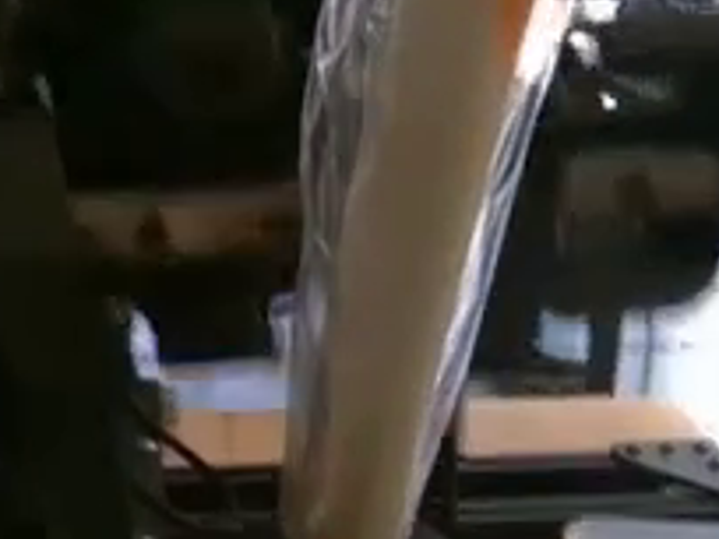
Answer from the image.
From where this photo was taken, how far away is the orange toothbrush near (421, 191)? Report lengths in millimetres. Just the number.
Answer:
77
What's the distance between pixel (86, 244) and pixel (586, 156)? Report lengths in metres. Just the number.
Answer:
0.083
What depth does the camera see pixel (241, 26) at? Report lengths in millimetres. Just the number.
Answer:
187
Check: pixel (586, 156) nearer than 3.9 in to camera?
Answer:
No
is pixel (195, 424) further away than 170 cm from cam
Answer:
No
